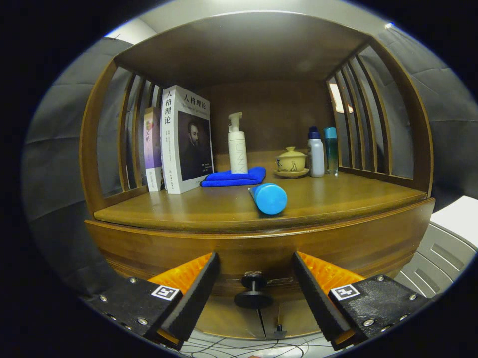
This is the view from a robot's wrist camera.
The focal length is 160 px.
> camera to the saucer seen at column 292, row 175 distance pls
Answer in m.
About 0.371 m.
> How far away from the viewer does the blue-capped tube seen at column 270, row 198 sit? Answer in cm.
It's roughly 15.6 cm from the lens.
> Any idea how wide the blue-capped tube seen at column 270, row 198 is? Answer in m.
It's about 0.031 m across.
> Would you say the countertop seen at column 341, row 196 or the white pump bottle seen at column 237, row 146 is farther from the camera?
The white pump bottle is more distant.
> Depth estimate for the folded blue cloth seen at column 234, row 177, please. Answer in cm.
Close to 34.6 cm.
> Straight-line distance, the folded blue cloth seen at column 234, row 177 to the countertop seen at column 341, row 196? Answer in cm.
roughly 22.1 cm
